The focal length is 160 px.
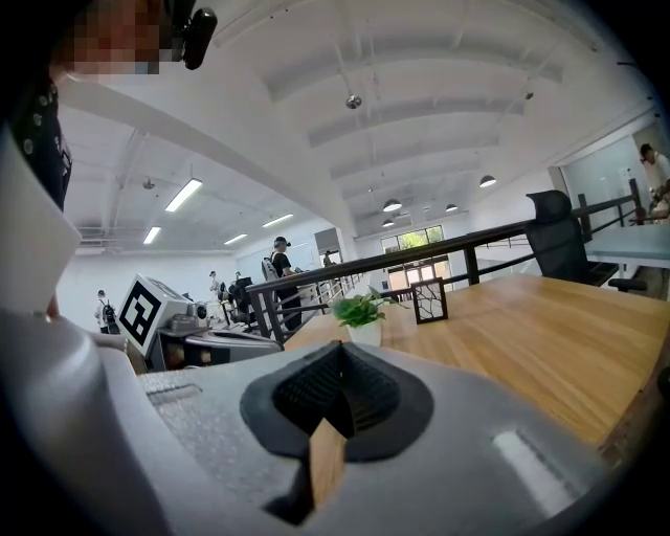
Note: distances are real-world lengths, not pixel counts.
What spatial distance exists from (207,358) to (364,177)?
16.493 ft

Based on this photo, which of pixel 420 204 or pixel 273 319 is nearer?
pixel 273 319

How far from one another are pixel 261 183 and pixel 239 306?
7.123 ft

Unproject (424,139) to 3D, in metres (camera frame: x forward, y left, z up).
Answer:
(3.079, -2.169, 3.105)

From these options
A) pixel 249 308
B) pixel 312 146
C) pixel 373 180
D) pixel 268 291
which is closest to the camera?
pixel 268 291

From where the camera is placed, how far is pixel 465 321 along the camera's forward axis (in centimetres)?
40.5

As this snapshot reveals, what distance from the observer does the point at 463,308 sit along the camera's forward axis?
49.3cm

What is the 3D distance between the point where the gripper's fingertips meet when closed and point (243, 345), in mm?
99

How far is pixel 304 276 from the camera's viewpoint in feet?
3.331

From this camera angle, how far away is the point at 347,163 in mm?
3710

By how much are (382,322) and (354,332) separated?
22.2 cm

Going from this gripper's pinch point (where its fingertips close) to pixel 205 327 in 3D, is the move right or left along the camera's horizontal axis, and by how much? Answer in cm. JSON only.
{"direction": "left", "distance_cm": 16.7}

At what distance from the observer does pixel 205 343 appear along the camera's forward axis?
119mm

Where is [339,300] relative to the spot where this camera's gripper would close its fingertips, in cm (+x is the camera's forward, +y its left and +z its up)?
(36.8, -1.2, -6.3)

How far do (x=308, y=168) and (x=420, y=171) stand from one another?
12.157 feet

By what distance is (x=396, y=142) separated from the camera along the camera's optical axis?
125.41 inches

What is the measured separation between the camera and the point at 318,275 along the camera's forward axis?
0.983 meters

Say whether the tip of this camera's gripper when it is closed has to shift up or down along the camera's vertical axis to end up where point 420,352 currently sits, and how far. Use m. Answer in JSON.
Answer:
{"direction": "down", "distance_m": 0.180}

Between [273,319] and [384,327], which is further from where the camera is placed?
[273,319]

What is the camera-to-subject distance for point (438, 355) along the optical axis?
316 millimetres

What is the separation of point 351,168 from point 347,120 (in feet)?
4.678

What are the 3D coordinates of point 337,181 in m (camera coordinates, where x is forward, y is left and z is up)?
(4.293, 0.016, 2.370)

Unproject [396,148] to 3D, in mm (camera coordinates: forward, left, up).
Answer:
(3347, -1467, 2909)

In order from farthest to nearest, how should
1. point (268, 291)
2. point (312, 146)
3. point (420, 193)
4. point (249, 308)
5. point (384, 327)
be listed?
point (420, 193) > point (312, 146) > point (249, 308) > point (268, 291) > point (384, 327)

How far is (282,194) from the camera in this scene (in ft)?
6.839

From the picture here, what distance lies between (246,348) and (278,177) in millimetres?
2084

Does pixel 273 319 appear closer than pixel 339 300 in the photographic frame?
No
